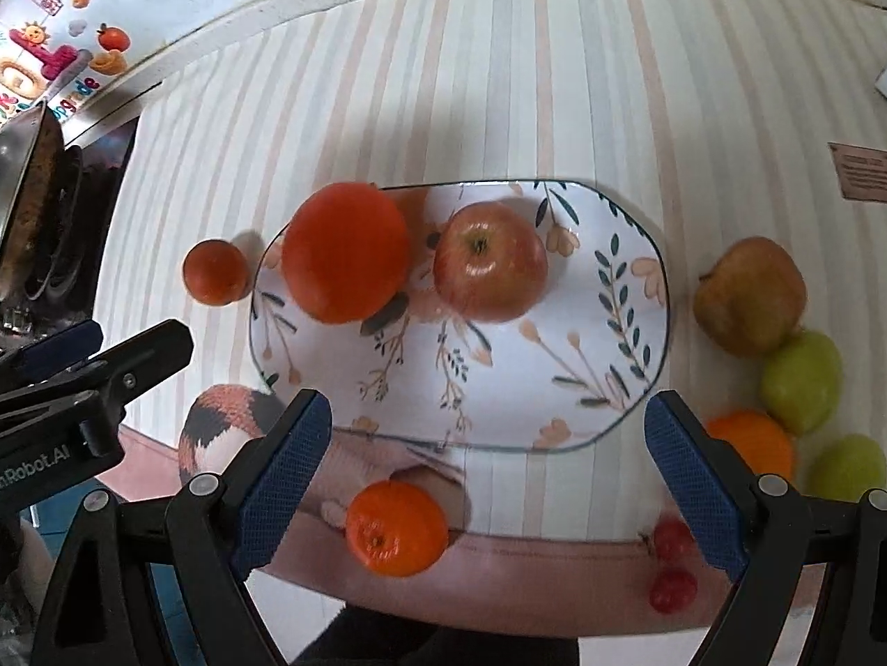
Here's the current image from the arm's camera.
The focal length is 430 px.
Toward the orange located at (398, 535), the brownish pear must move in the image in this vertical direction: down.
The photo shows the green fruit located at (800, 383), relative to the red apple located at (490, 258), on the right.
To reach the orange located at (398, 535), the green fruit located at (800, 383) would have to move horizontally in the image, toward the left.
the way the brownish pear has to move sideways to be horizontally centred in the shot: left.
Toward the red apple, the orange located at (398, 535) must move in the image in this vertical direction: up.
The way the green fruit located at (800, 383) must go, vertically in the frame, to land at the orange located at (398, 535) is down.
